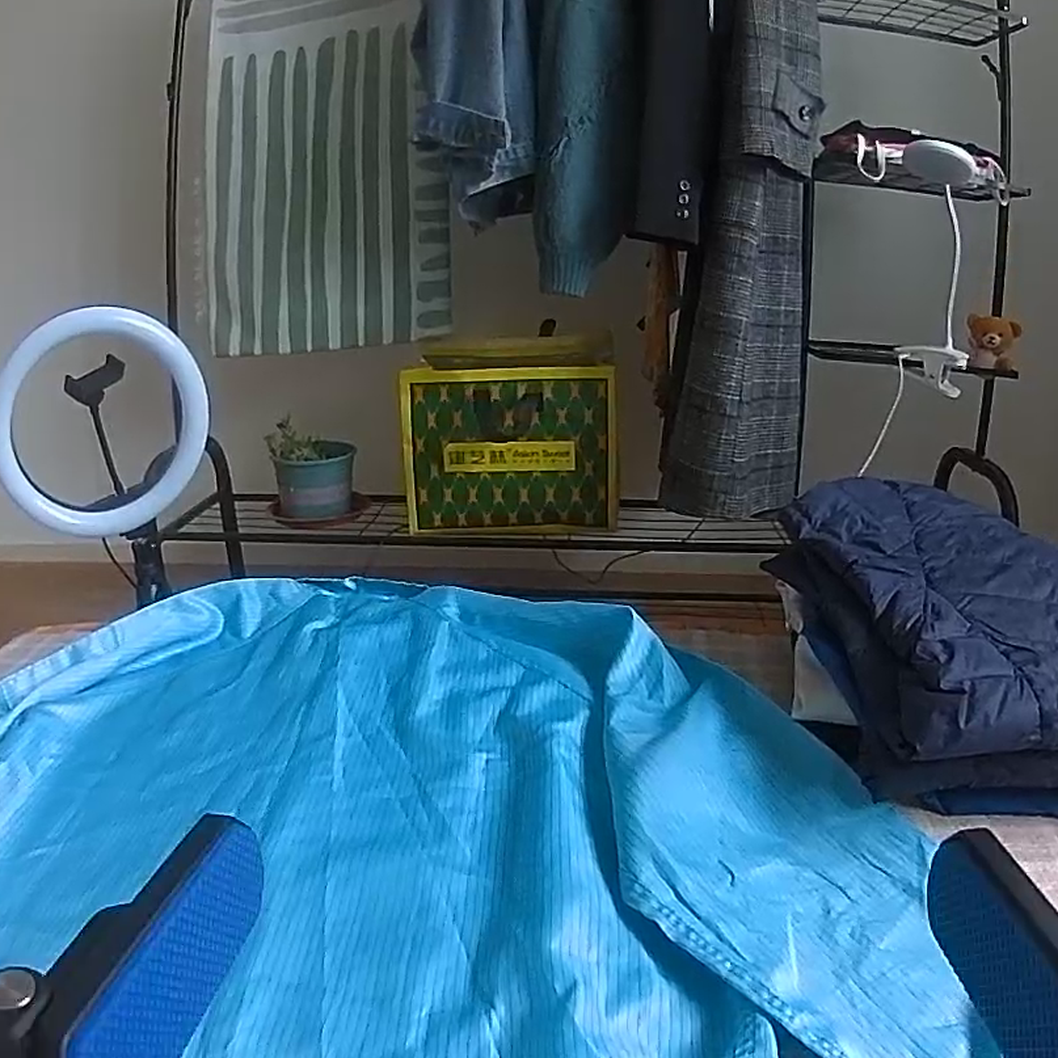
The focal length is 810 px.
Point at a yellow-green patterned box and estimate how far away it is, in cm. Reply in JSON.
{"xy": [504, 449], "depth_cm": 124.2}
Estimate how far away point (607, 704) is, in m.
0.609
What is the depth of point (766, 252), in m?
1.023
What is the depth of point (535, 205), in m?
1.004
